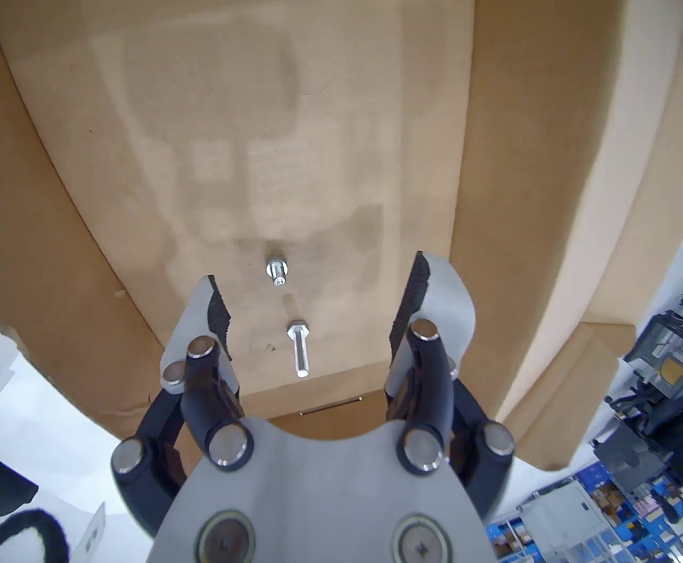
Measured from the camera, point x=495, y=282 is 5.6 inches away.
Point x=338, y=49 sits 4.2 inches from the camera.
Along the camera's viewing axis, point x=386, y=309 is 7.3 inches out.
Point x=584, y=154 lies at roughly 3.4 inches from the camera.
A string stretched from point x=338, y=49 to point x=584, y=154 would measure 4.2 inches.
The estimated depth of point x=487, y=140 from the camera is 4.8 inches.
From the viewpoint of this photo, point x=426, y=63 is 4.5 inches away.
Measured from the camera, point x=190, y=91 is 4.1 inches away.
